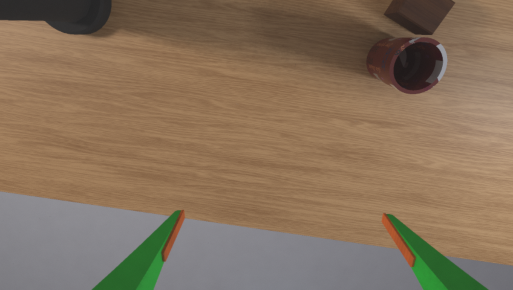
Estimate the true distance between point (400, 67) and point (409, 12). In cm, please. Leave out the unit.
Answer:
7
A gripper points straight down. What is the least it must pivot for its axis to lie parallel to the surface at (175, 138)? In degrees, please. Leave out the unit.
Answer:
90
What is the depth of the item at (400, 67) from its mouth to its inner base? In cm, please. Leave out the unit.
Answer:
8
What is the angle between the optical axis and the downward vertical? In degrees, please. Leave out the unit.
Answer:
22
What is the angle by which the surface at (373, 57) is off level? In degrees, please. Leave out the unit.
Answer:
89
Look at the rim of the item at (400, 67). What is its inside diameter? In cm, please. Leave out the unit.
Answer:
5
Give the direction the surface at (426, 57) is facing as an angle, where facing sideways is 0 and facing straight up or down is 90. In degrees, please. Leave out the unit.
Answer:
1
